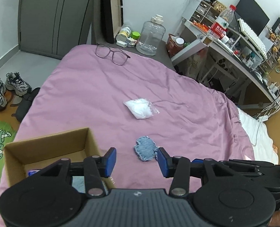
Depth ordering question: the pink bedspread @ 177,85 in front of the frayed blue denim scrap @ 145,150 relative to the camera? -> no
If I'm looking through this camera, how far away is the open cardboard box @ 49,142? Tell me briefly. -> It's 193 millimeters away.
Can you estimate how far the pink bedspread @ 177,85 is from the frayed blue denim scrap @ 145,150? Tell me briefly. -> I'd say 342 millimeters.
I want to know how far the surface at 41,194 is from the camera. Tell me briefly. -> Roughly 48 millimeters.
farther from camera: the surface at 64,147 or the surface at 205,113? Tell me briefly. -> the surface at 205,113
